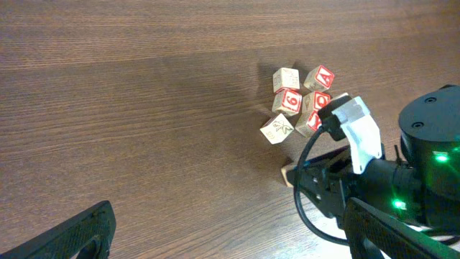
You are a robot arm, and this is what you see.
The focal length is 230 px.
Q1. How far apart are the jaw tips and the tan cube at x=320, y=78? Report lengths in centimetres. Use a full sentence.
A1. Measured at the fingertips, my distance to the tan cube at x=320, y=78 is 33.0 cm.

